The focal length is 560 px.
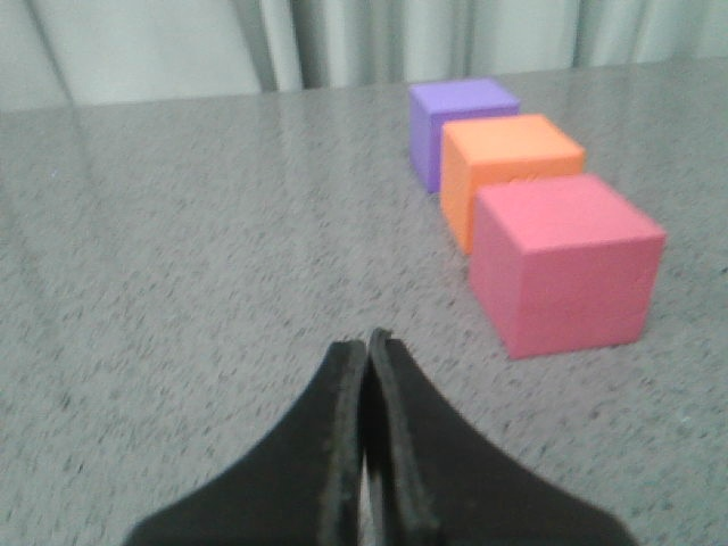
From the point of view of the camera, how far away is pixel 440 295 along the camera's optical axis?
290 millimetres

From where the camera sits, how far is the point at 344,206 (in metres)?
0.38

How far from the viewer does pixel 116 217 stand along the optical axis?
14.80 inches

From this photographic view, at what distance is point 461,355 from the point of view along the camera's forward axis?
251 millimetres

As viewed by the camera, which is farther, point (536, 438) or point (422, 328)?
point (422, 328)

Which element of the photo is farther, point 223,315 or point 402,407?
point 223,315

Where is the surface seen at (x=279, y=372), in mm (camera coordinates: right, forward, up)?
(-38, 247, -55)

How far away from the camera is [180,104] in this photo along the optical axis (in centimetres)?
57.9

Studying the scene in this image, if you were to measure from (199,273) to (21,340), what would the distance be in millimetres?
90

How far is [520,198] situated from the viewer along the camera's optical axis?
0.25 metres

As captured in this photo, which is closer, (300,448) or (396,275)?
(300,448)

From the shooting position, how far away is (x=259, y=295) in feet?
0.97

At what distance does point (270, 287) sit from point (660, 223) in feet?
0.77

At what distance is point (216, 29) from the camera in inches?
22.37

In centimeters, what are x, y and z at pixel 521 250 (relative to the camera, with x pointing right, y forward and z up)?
(6.1, 21.9, -0.1)

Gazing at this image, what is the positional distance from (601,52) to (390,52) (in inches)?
9.41

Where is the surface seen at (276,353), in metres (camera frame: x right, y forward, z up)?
(-0.041, 0.257, -0.049)

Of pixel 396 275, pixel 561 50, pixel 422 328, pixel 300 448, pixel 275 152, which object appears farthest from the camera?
pixel 561 50

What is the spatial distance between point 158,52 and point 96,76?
71mm

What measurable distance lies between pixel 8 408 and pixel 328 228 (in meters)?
0.19

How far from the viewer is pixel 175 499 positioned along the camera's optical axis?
197 millimetres

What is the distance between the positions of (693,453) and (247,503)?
0.20 metres

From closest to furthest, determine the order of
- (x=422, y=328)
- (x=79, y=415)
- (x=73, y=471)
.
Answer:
(x=73, y=471) < (x=79, y=415) < (x=422, y=328)
